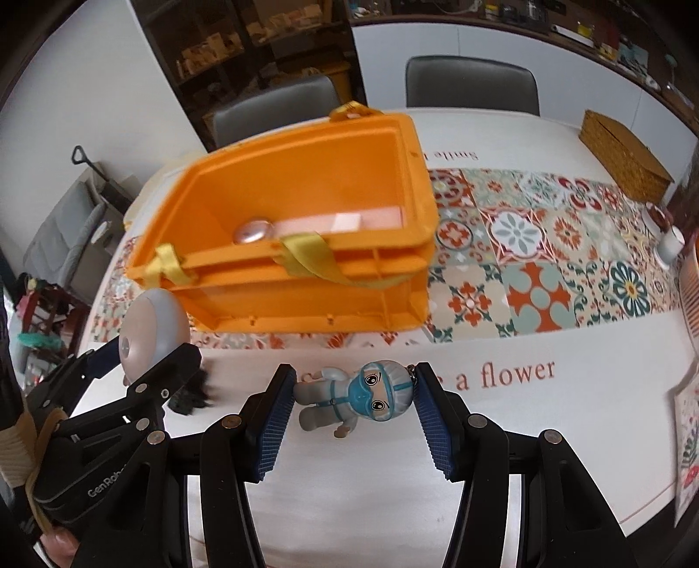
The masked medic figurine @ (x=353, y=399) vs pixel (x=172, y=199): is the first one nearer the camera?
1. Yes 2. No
1. Yes
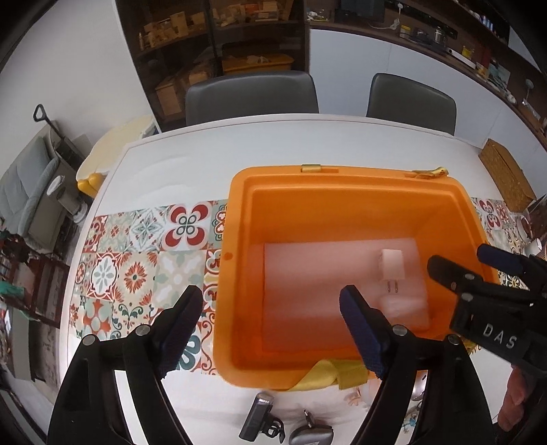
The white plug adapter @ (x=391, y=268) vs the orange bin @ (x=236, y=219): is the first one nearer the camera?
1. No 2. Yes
1. No
